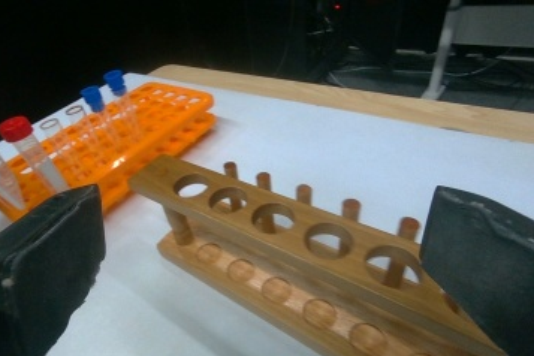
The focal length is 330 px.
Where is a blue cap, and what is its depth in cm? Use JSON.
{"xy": [90, 93], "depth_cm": 28.1}
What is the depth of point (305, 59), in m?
1.644
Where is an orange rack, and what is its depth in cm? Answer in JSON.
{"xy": [174, 118], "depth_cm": 36.0}
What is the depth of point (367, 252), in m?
0.145
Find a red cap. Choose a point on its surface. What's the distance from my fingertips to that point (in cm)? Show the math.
Where the fingertips would meet: pixel (253, 204), depth ≈ 11.2 cm
Red cap: pixel (14, 129), depth ≈ 23.5 cm
Forward = object depth - fingertip depth = 23.5 - 11.2 = 12.3 cm
Right of the fingertips ≈ -16.4 cm
Down from the fingertips ≈ -4.5 cm
Straight-line distance = √(forward² + right² + down²) = √(12.3² + (-16.4)² + (-4.5)²) = 21.0 cm
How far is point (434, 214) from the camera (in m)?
0.080
